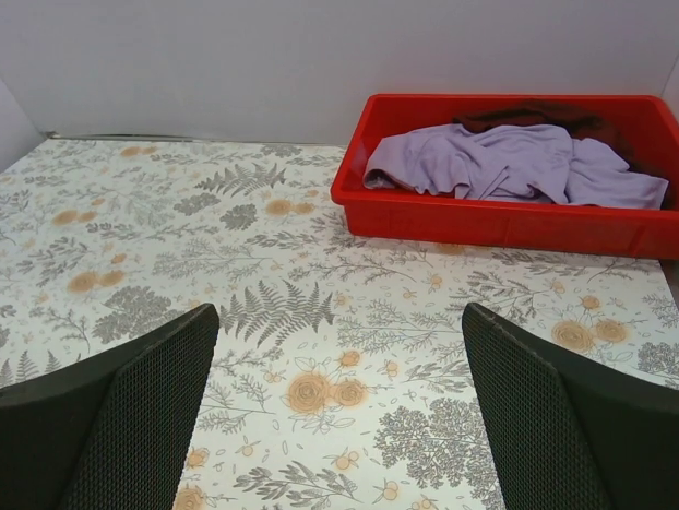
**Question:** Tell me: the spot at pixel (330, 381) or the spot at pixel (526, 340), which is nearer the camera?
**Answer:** The spot at pixel (526, 340)

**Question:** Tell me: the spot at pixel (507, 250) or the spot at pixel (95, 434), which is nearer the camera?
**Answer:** The spot at pixel (95, 434)

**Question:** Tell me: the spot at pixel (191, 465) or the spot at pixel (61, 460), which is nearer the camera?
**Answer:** The spot at pixel (61, 460)

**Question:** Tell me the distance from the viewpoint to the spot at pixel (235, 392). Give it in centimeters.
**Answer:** About 44 centimeters

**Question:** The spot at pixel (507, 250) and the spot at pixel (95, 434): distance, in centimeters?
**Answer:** About 53 centimeters

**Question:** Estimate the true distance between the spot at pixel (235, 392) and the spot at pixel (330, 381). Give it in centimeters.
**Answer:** About 10 centimeters

